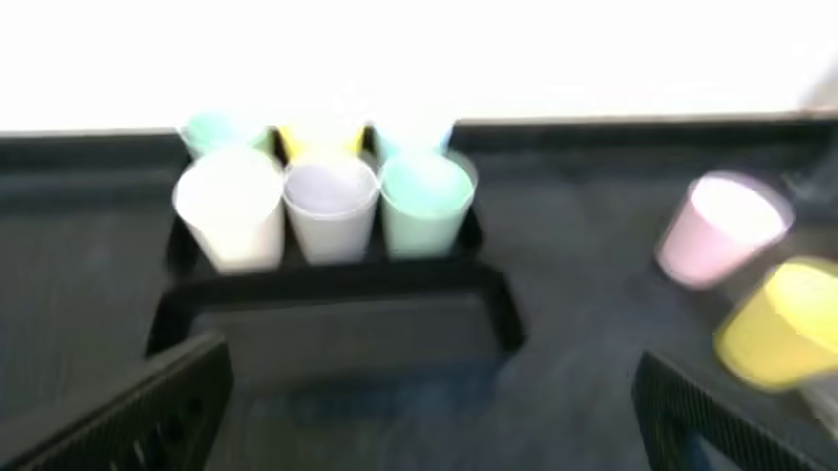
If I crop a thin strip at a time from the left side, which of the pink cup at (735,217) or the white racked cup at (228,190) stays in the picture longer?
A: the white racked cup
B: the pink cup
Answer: B: the pink cup
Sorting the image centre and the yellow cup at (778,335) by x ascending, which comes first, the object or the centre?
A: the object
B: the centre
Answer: B: the centre
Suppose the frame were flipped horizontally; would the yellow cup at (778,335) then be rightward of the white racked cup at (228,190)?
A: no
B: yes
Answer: A: no
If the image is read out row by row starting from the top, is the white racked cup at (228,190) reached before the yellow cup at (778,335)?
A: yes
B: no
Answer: A: yes
